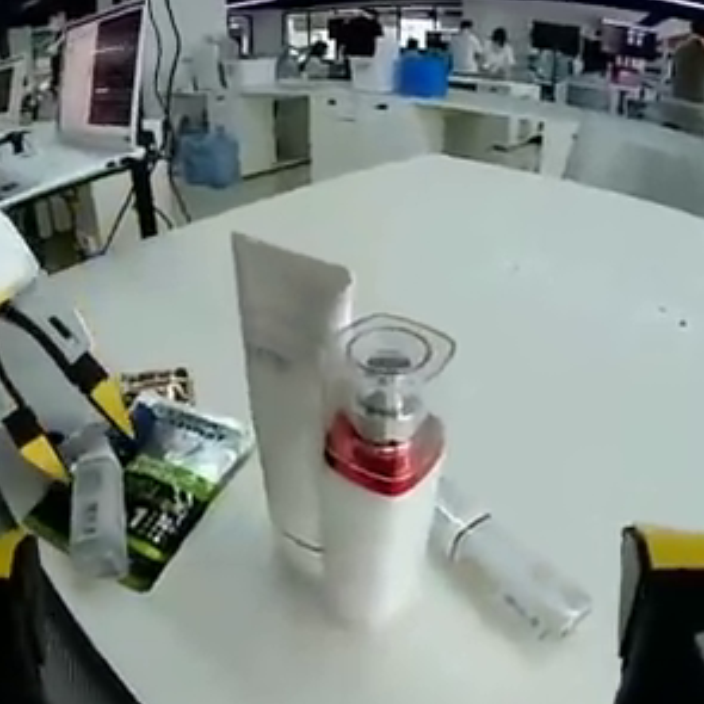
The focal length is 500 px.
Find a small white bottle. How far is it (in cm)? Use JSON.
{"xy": [385, 440], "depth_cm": 16.6}
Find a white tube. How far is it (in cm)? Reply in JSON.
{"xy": [294, 297], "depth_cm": 18.0}
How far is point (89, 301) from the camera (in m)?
0.55
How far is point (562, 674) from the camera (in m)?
0.18
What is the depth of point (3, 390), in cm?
27.2
